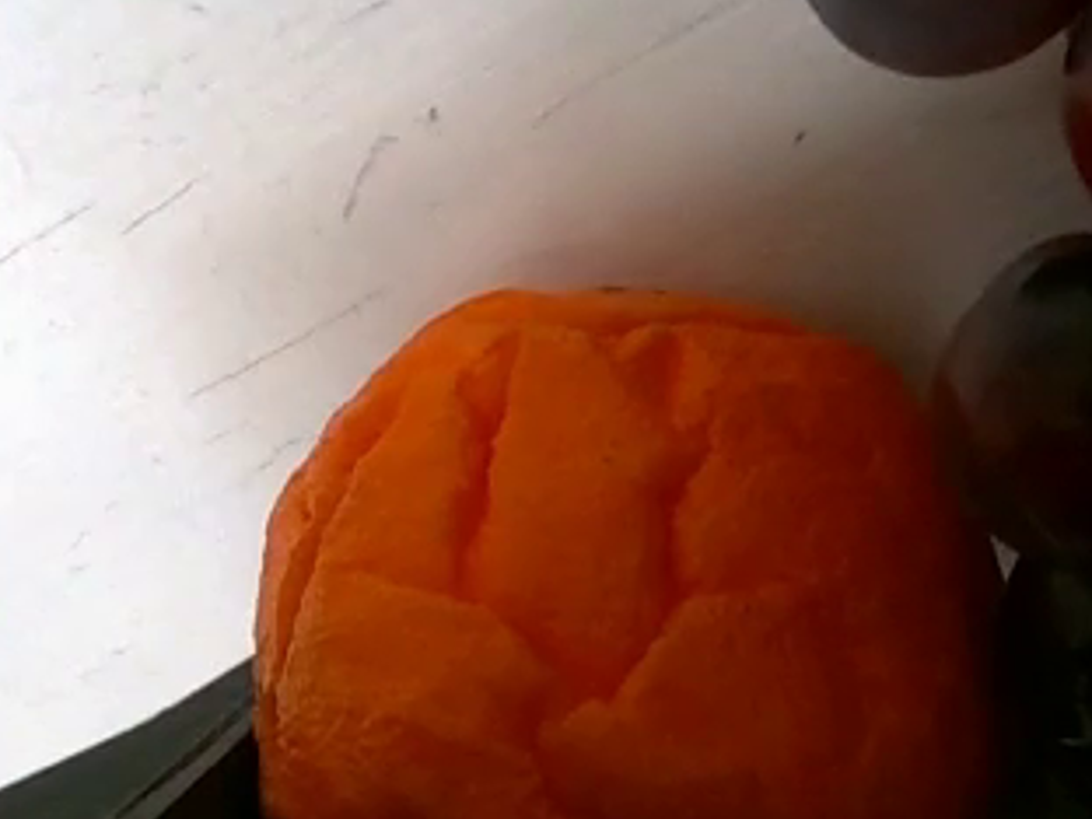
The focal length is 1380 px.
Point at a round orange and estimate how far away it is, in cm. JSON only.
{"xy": [635, 684], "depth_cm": 9.4}
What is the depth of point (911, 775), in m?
0.10
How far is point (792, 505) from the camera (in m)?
0.10
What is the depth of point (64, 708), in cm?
19.2
